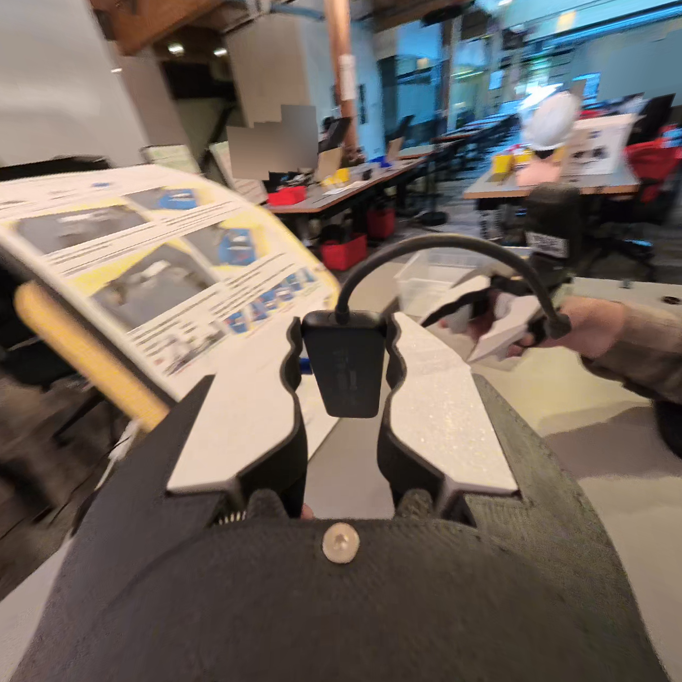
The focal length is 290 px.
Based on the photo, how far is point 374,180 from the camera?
2817 millimetres

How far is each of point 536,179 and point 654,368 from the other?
1667 mm

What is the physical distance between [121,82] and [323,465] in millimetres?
5112

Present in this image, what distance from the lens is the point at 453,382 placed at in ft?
0.287

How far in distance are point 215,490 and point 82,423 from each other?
2.337 metres

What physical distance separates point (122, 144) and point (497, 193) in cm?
436.4

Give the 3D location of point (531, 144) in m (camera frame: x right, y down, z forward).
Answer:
(0.955, -0.984, 1.449)

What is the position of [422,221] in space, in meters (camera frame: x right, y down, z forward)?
(1.068, -1.566, 3.817)

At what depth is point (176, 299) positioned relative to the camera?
13.77 inches

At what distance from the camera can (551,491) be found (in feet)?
0.196

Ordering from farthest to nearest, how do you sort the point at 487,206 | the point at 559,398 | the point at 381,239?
1. the point at 381,239
2. the point at 487,206
3. the point at 559,398

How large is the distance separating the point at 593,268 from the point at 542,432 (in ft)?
8.401

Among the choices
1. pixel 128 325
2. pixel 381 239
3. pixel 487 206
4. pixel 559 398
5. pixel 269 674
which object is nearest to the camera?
pixel 269 674

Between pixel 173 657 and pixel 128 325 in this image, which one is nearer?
pixel 173 657

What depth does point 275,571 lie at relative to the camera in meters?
0.046

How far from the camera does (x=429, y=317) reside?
32.9 centimetres

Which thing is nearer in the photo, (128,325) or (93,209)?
(128,325)

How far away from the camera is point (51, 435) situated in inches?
68.16

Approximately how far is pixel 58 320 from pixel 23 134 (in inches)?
174.11

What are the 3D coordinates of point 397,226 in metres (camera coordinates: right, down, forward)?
(0.770, -1.559, 3.946)

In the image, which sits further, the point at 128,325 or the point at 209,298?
the point at 209,298

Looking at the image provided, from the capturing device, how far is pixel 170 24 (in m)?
4.553

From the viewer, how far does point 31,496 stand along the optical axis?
137.8cm
